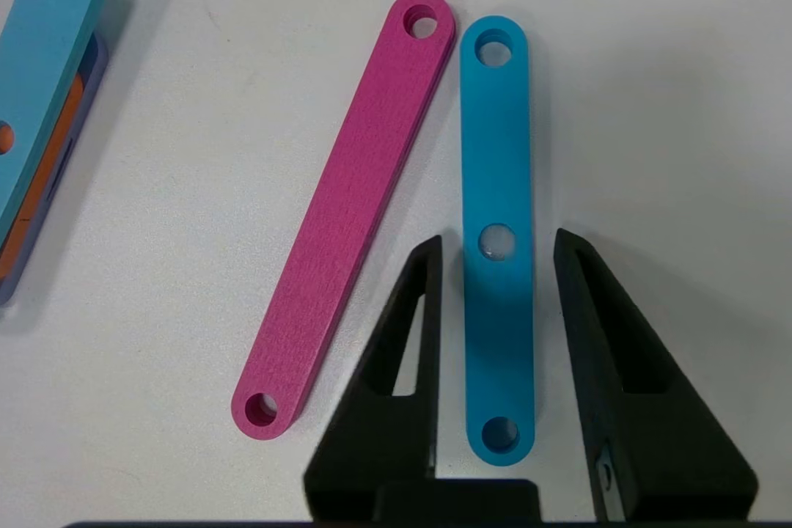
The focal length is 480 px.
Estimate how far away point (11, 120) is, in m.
0.128
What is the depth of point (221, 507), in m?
0.137
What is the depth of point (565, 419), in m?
0.130
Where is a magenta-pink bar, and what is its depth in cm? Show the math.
Pixel: (407, 63)
Endpoints: (310, 203), (375, 230)
Apparent span = √((375 − 310)² + (230 − 203)²) = 70 px
True span ≈ 1.9 cm
Depth = focal length × true span ÷ apparent span = 480 × 1.9 ÷ 70 = 13.0 cm
